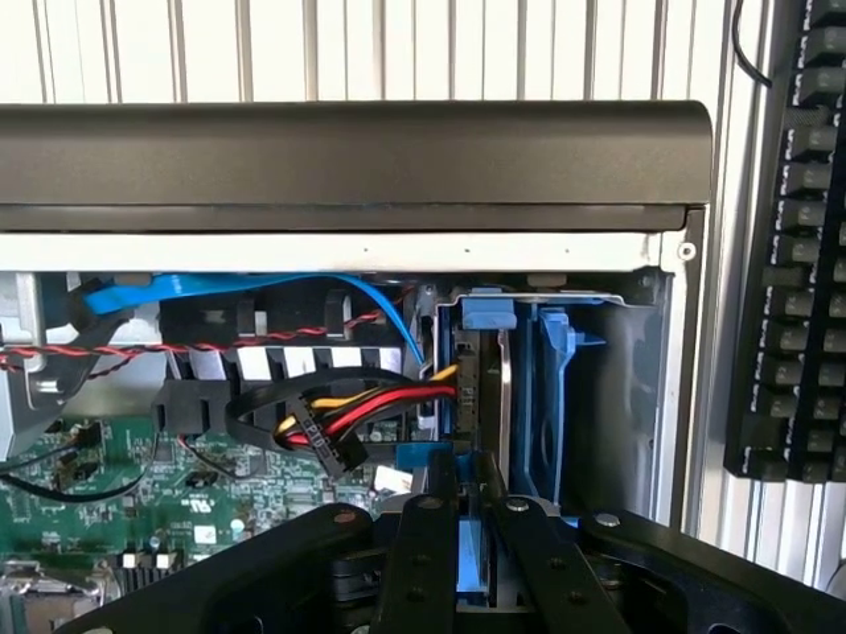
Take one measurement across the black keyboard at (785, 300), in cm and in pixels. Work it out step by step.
Actual span ≈ 22.9 cm
Edge pixels: (785, 70), (785, 478)
Span in pixels = 478 - 70 = 408 px
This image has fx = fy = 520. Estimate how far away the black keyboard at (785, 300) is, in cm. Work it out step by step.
Distance from the camera = focal length · actual span / span in pixels = 520 · 22.9 / 408 = 29.2 cm
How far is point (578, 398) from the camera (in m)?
0.231
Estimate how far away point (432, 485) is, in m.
0.120
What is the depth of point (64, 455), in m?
0.319
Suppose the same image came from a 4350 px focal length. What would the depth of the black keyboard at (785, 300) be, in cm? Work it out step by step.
Distance from the camera = focal length · actual span / span in pixels = 4350 · 22.9 / 408 = 244.2 cm
